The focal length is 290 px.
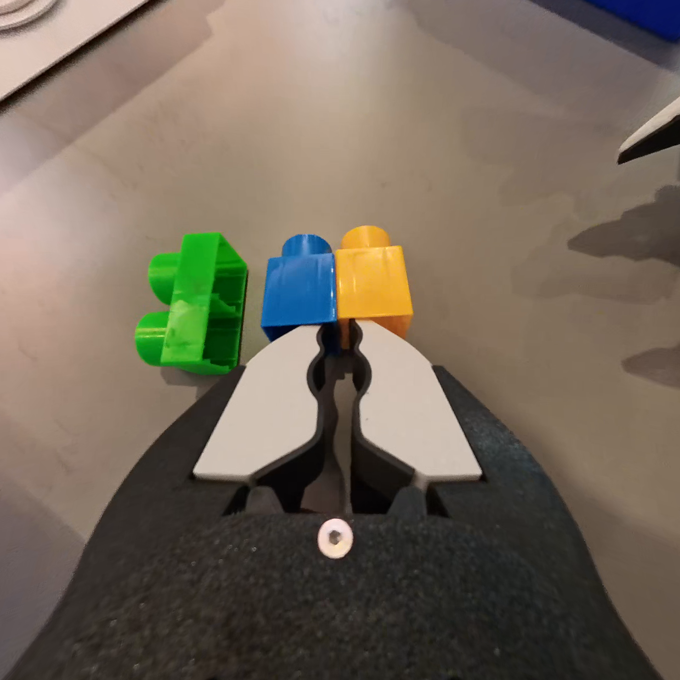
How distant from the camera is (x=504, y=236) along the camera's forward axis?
0.173 meters

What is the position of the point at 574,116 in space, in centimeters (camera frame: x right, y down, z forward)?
(16.3, -15.5, 19.8)

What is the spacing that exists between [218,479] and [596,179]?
0.867 ft

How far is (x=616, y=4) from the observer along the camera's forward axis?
0.725 feet

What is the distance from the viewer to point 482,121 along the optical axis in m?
0.197

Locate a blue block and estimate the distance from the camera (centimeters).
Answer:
(300,290), 12.2 centimeters

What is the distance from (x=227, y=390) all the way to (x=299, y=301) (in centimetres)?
4.9

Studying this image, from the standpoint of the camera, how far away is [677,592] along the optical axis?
124 mm

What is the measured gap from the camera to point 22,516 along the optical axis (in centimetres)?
13.2

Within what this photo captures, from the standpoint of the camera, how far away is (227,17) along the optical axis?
225 mm

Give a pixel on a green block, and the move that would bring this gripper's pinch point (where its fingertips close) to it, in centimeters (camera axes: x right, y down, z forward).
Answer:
(195, 305), offset (-6.2, -0.6, -1.8)

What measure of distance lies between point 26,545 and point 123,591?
148 millimetres

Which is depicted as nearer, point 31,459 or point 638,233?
point 31,459

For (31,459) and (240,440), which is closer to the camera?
(240,440)

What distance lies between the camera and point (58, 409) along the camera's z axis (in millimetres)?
144

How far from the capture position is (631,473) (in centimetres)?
13.7

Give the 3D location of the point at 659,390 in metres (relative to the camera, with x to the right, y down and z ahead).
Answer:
(0.166, 0.026, 0.148)

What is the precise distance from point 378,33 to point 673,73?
0.720ft

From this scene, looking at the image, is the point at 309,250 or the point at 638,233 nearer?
the point at 309,250
